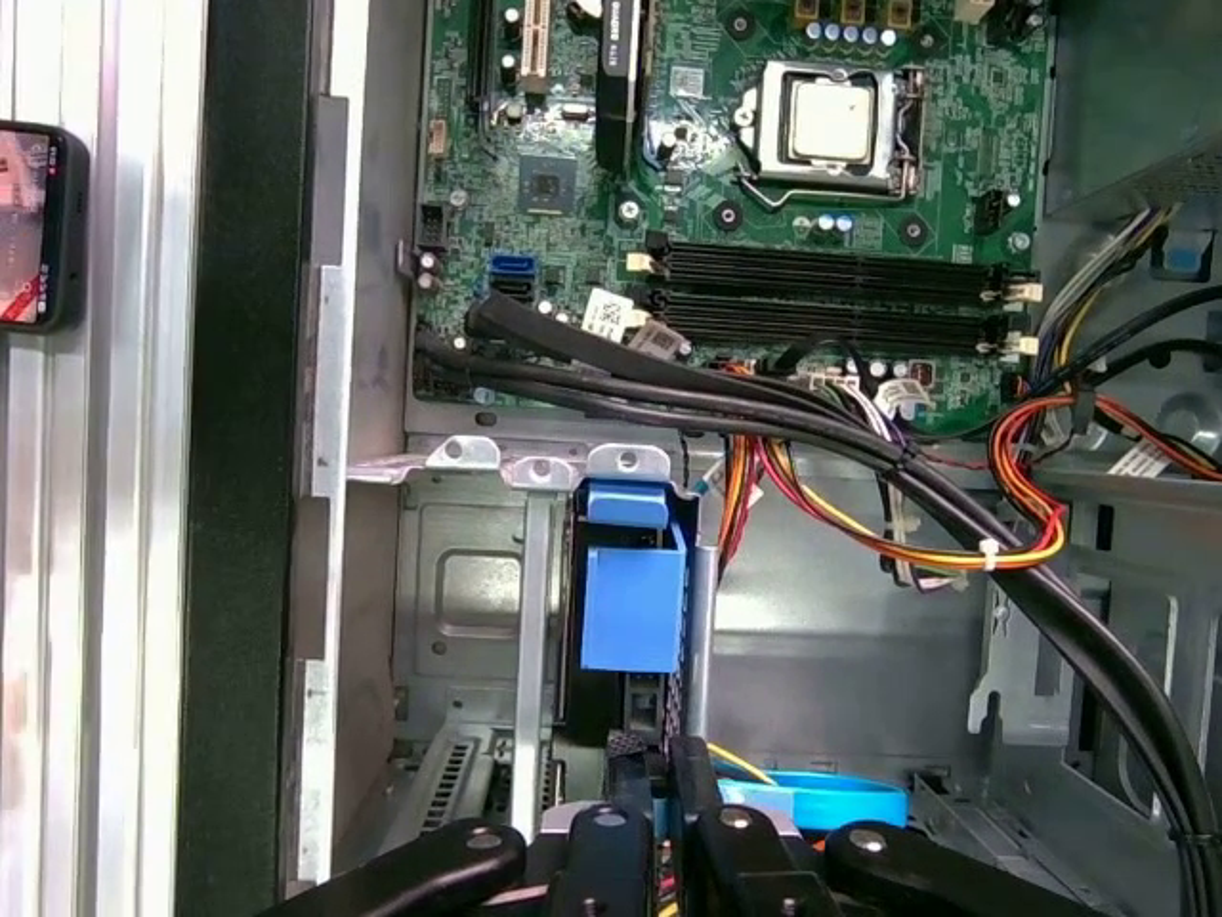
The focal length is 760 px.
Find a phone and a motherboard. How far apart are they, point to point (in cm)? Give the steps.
Phone: pixel (44, 161), depth ≈ 28.6 cm
Motherboard: pixel (711, 182), depth ≈ 29.5 cm
Difference across the image ≈ 25.6 cm
Depth difference = 29.5 − 28.6 = 0.9 cm
Distance = √(difference across the image² + depth difference²) = √(25.6² + 0.9²) = 25.6 cm
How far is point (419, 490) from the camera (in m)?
0.308
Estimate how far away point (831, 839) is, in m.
0.104
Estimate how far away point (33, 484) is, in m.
0.305
